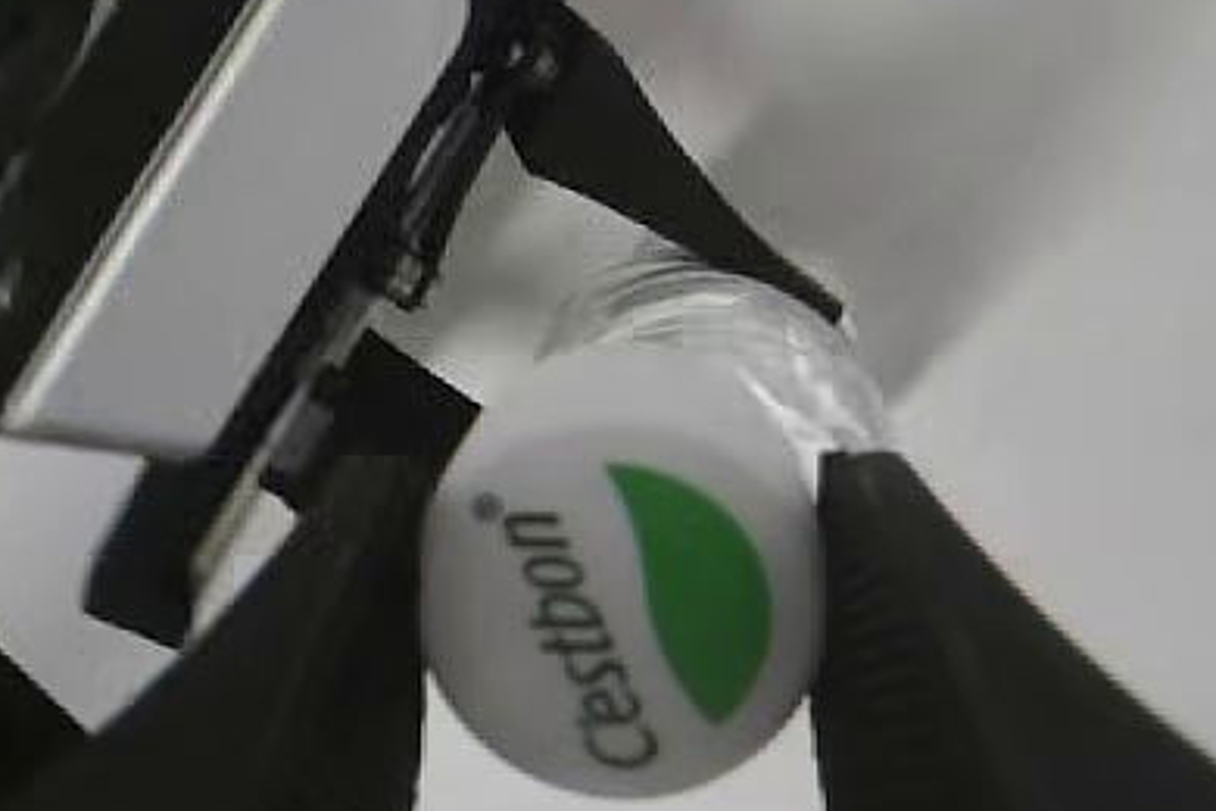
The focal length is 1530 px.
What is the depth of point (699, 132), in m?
0.340
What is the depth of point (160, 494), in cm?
25.3
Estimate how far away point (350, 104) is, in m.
0.167
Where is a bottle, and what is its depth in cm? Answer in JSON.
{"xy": [622, 531], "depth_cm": 10.7}
